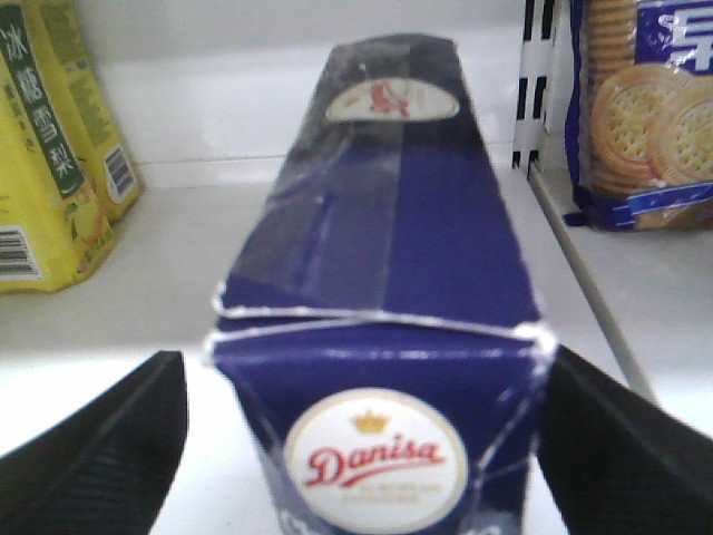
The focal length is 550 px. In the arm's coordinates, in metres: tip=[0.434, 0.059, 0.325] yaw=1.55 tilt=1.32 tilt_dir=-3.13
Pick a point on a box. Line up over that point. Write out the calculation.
Box: at (49, 168)
Spot straight below the gripper: (356, 386)
Error right in the picture: about -0.156 m
Error up in the picture: about 0.171 m
Picture right, in the arm's axes = (cos(yaw), sin(yaw)) = (cos(1.55), sin(1.55)) = (0.021, 1.000)
Picture up, in the arm's axes = (-sin(yaw), cos(yaw)) = (-1.000, 0.021)
Move = error right * picture right + error up * picture up = -0.156 * (0.021, 1.000) + 0.171 * (-1.000, 0.021) = (-0.174, -0.152) m
Goal = tip + move = (0.434, 0.059) + (-0.174, -0.152) = (0.260, -0.093) m
Distance to move = sqrt((-0.174)^2 + (-0.152)^2) = 0.231 m
Lined up before moving (within 0.02 m)? 0.231 >= 0.02, so no
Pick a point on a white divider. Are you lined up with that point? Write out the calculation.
White divider: at (580, 276)
Spot straight below the gripper: (356, 386)
Error right in the picture: about 0.103 m
Error up in the picture: about 0.131 m
Picture right, in the arm's axes = (cos(yaw), sin(yaw)) = (cos(1.55), sin(1.55)) = (0.021, 1.000)
Picture up, in the arm's axes = (-sin(yaw), cos(yaw)) = (-1.000, 0.021)
Move = error right * picture right + error up * picture up = 0.103 * (0.021, 1.000) + 0.131 * (-1.000, 0.021) = (-0.129, 0.106) m
Goal = tip + move = (0.434, 0.059) + (-0.129, 0.106) = (0.305, 0.165) m
Distance to move = sqrt((-0.129)^2 + 0.106^2) = 0.167 m
Lined up (within 0.02 m)? 0.167 >= 0.02, so no
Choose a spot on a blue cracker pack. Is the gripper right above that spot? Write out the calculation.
Blue cracker pack: at (646, 113)
Spot straight below the gripper: (356, 386)
Error right in the picture: about 0.136 m
Error up in the picture: about 0.166 m
Picture right, in the arm's axes = (cos(yaw), sin(yaw)) = (cos(1.55), sin(1.55)) = (0.021, 1.000)
Picture up, in the arm's axes = (-sin(yaw), cos(yaw)) = (-1.000, 0.021)
Move = error right * picture right + error up * picture up = 0.136 * (0.021, 1.000) + 0.166 * (-1.000, 0.021) = (-0.163, 0.139) m
Goal = tip + move = (0.434, 0.059) + (-0.163, 0.139) = (0.271, 0.198) m
Distance to move = sqrt((-0.163)^2 + 0.139^2) = 0.214 m
Lined up (within 0.02 m)? 0.214 >= 0.02, so no
